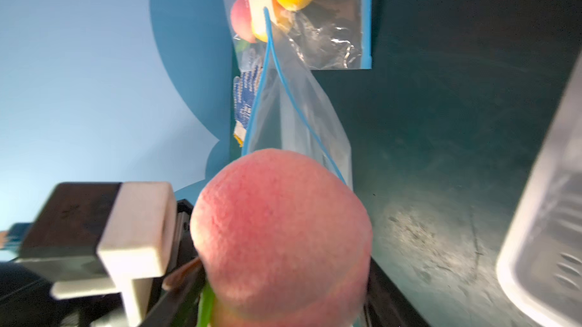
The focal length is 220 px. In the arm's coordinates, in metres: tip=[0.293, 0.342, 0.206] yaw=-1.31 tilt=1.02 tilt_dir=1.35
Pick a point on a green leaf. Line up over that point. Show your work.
Green leaf: pixel (205, 304)
Where the gripper would land: (276, 268)
Error right in the picture ≈ -0.002 m
Error up in the picture ≈ -0.003 m
Picture right, in the arm's axes = (cos(yaw), sin(yaw)) = (cos(-1.31), sin(-1.31)) = (0.258, -0.966)
Picture up, in the arm's axes = (-sin(yaw), cos(yaw)) = (0.966, 0.258)
Move = error right · picture right + error up · picture up = -0.002 · (0.258, -0.966) + (-0.003) · (0.966, 0.258) = (-0.003, 0.001) m
New position = tip + move = (0.293, 0.342) + (-0.003, 0.001) = (0.290, 0.343) m
Length of the move = √((-0.003)² + 0.001²) = 0.003 m
Lined up before the move (within 0.02 m)? 0.003 < 0.02, so yes
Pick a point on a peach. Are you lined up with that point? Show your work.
Peach: pixel (282, 234)
Where the gripper would land: (276, 268)
Error right in the picture ≈ 0.020 m
Error up in the picture ≈ 0.025 m
Picture right, in the arm's axes = (cos(yaw), sin(yaw)) = (cos(-1.31), sin(-1.31)) = (0.258, -0.966)
Picture up, in the arm's axes = (-sin(yaw), cos(yaw)) = (0.966, 0.258)
Move = error right · picture right + error up · picture up = 0.020 · (0.258, -0.966) + 0.025 · (0.966, 0.258) = (0.029, -0.013) m
New position = tip + move = (0.293, 0.342) + (0.029, -0.013) = (0.322, 0.329) m
Length of the move = √(0.029² + (-0.013)²) = 0.032 m
Lined up (within 0.02 m)? 0.032 ≥ 0.02, so no
